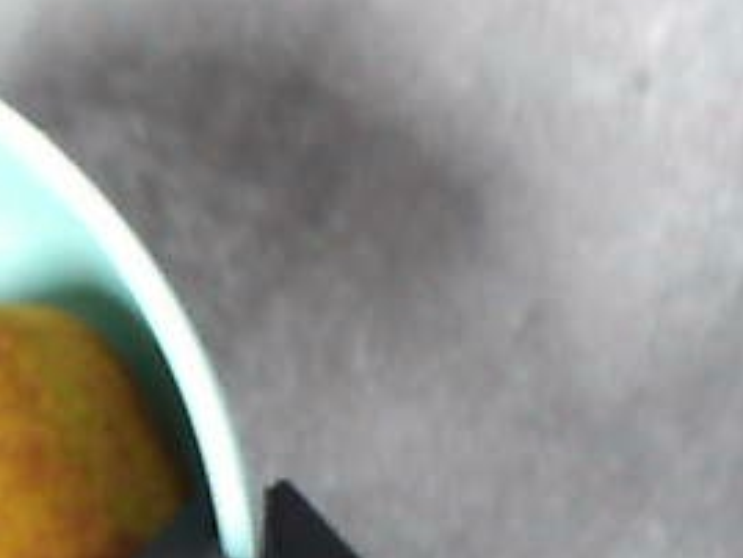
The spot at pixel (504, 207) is 0.000 m above the work surface.
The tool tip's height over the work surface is 0.056 m.
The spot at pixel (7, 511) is 0.057 m above the work surface.
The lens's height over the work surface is 0.178 m.
